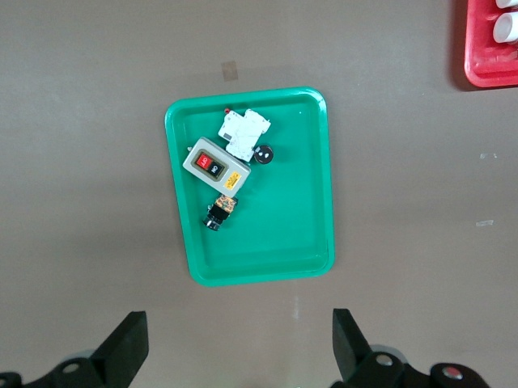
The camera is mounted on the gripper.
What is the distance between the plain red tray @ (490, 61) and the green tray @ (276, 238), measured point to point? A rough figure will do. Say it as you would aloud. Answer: Eighteen inches.
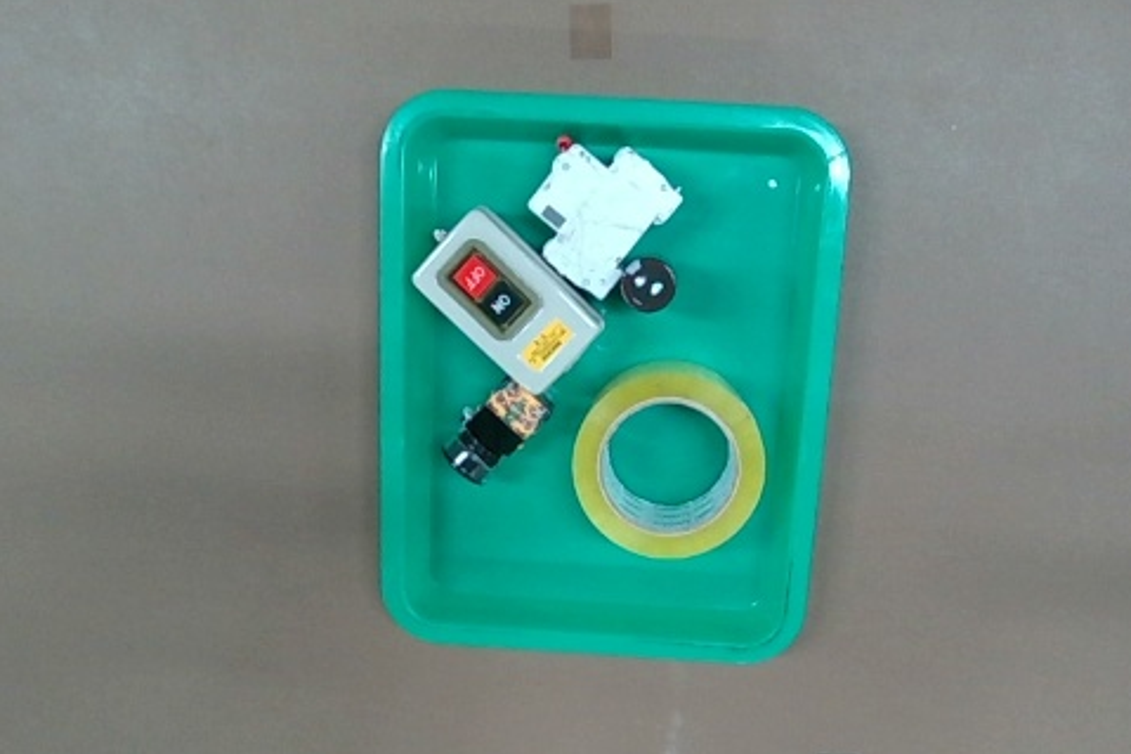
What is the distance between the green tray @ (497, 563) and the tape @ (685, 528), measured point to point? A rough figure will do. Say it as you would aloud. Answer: Five inches.
